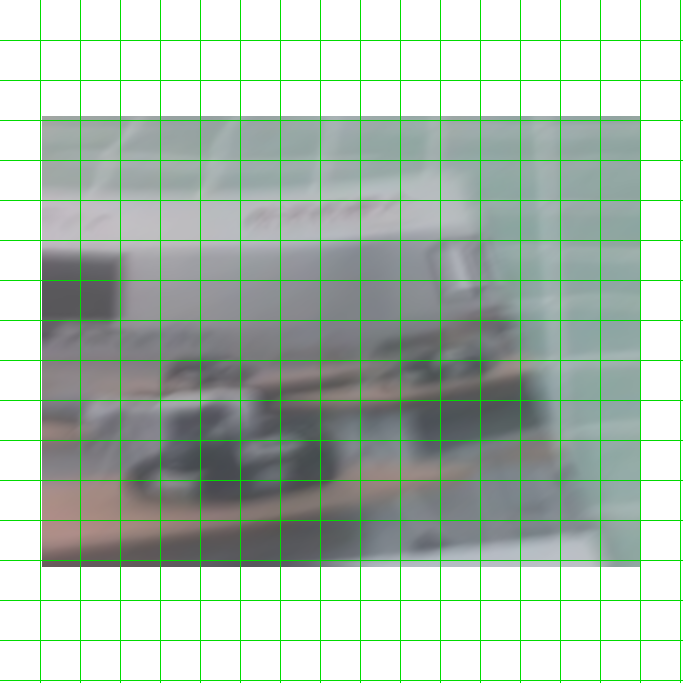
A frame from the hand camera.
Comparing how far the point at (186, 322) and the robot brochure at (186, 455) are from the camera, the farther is the point at (186, 322).
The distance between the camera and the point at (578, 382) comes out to 42.3 cm.
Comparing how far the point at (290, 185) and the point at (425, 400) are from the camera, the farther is the point at (290, 185).
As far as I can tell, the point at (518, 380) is 42.1 cm from the camera.
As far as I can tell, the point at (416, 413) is 40.9 cm from the camera.
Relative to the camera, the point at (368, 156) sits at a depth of 57.5 cm.
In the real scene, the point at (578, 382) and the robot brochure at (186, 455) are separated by 12.6 cm, point to point.
